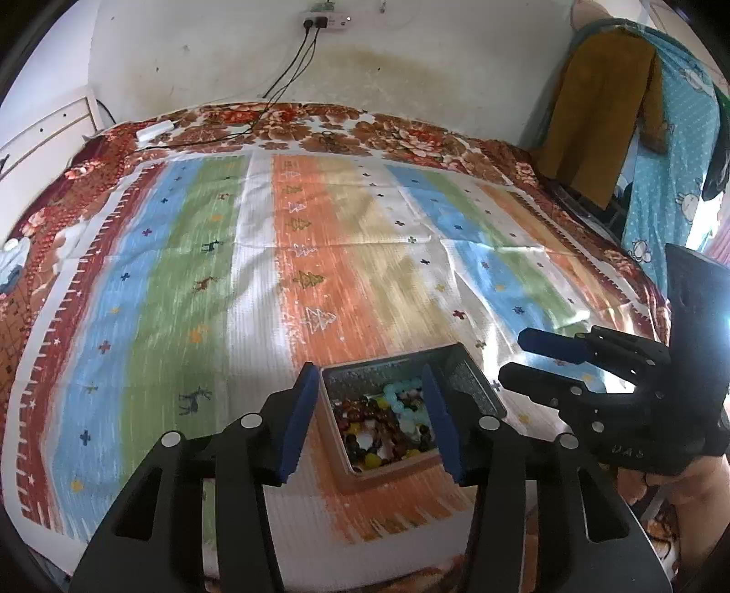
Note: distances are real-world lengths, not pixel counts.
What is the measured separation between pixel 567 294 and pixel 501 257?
18.2 centimetres

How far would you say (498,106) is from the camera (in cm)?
100.8

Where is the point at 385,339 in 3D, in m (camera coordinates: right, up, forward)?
(0.018, -0.045, 0.326)

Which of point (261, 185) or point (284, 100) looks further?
point (284, 100)

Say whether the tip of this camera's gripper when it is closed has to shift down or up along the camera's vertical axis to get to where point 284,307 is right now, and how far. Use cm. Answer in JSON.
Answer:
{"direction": "up", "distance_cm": 2.8}

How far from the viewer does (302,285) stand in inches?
14.09

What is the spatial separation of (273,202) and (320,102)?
0.698m

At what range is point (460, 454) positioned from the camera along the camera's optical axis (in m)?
0.066

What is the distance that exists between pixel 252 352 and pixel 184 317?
100mm

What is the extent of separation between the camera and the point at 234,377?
0.241m

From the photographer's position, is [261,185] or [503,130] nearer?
[261,185]

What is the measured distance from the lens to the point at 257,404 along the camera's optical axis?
230 mm

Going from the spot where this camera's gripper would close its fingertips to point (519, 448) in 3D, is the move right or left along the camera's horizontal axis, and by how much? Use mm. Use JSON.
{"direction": "right", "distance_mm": 42}

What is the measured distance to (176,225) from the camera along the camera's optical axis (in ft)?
1.244

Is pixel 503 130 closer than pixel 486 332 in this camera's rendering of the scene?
No

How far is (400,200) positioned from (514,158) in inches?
34.77

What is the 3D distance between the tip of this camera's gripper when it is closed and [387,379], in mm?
131

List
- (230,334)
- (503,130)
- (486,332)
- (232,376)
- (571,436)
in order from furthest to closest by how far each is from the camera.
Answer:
(503,130), (486,332), (230,334), (232,376), (571,436)

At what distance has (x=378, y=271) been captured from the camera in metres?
0.413

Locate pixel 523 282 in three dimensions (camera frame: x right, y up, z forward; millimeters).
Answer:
(300, 37, 492)

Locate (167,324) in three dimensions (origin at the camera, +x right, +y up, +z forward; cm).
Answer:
(-23.2, -2.6, 26.0)

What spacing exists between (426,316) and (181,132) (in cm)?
94.2

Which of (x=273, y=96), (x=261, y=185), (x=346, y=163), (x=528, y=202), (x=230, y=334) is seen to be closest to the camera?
(x=230, y=334)

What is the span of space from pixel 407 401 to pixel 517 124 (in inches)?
59.18

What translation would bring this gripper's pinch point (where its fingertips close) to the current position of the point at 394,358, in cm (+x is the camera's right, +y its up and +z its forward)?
(2.1, -1.3, 10.3)

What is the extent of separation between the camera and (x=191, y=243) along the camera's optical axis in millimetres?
359

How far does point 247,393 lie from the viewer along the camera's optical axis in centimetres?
23.4
